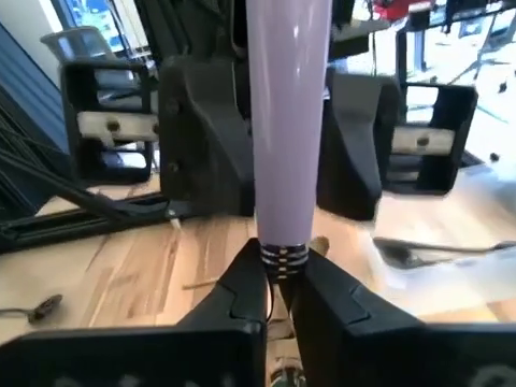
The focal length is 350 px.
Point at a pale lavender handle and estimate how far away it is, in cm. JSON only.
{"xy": [289, 23], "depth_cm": 6.6}
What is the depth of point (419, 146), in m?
0.166
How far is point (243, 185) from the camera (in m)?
0.090
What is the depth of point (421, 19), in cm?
196.0
